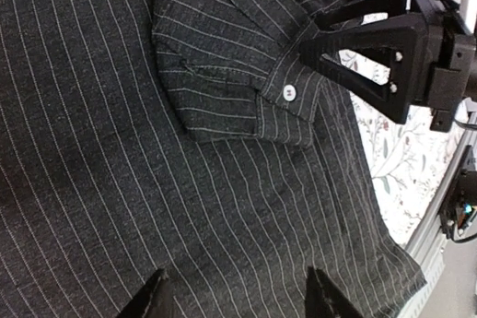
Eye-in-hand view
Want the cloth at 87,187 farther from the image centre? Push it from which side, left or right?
Right
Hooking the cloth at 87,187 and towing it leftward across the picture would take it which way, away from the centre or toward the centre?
Away from the centre
